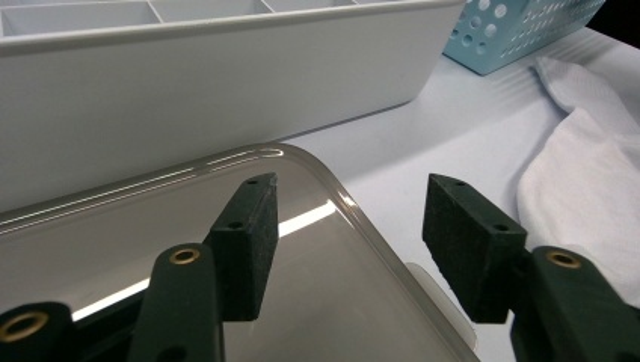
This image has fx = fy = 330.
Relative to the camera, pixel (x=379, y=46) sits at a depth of 18.0 centimetres.
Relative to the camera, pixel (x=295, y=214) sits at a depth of 16.5 centimetres.
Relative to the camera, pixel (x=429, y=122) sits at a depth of 23.9 centimetres.
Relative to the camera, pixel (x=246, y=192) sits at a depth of 8.8 centimetres.
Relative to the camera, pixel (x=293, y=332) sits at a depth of 12.9 centimetres.
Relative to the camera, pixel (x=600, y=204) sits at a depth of 21.0 centimetres.
